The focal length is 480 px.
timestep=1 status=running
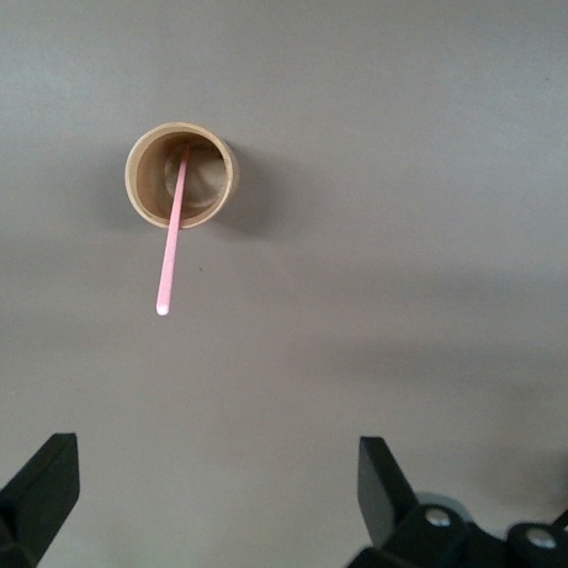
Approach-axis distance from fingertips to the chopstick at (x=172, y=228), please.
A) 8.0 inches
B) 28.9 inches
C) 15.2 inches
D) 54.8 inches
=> A
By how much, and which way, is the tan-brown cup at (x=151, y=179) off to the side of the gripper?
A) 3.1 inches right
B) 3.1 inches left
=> B
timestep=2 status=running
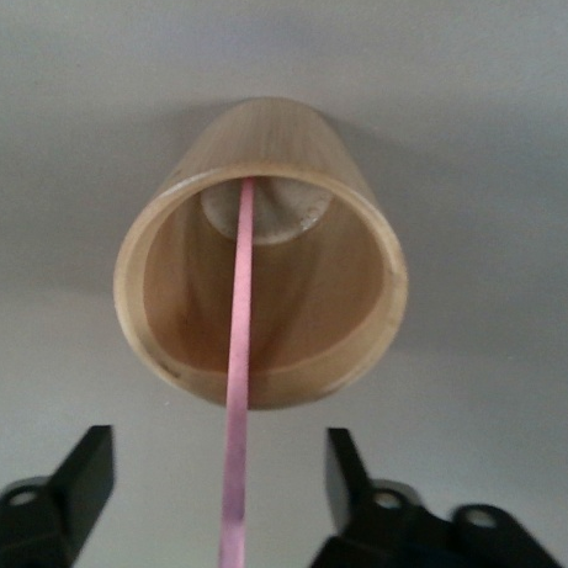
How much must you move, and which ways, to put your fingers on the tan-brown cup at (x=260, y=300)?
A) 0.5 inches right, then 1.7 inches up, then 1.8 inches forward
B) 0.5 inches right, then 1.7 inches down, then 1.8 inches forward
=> A
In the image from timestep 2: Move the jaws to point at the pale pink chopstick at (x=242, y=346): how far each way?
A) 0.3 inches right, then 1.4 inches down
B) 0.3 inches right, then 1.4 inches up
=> B
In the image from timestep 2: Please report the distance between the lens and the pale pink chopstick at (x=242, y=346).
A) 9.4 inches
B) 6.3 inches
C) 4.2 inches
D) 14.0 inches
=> B
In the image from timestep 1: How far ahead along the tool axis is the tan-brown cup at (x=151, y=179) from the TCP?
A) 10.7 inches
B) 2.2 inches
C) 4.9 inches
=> A
